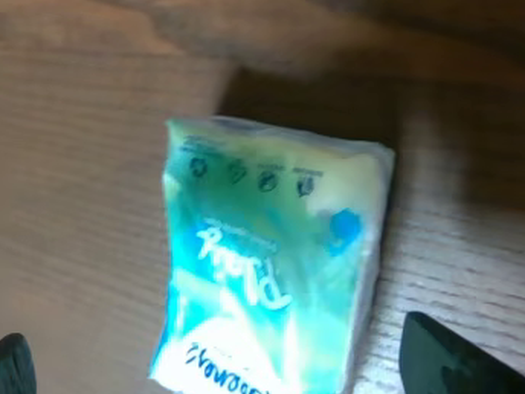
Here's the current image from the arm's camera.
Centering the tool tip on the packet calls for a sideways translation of 1.5 centimeters to the right.
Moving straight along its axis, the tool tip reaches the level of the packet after 2.3 centimeters.
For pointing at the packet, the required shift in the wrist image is up.
